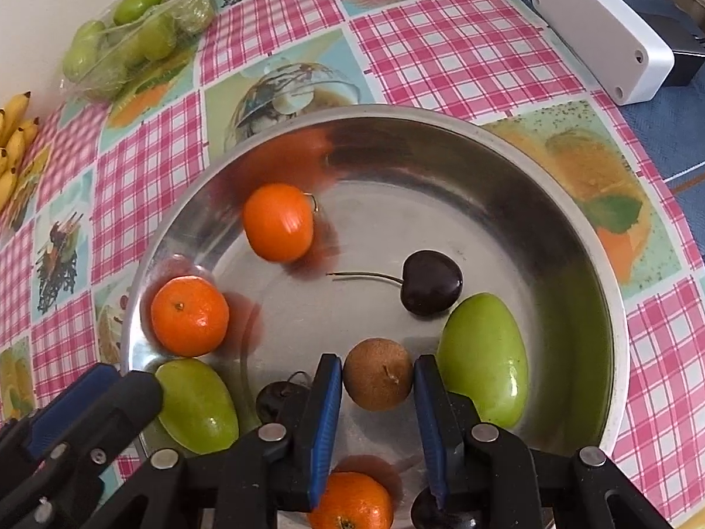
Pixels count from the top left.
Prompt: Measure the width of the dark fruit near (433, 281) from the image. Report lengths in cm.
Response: 2.5 cm

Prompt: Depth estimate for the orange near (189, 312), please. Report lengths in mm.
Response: 151 mm

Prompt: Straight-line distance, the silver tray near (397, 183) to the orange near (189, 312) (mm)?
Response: 118 mm

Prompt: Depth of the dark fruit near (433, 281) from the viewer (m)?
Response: 0.145 m

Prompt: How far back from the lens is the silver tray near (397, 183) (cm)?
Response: 17.5 cm

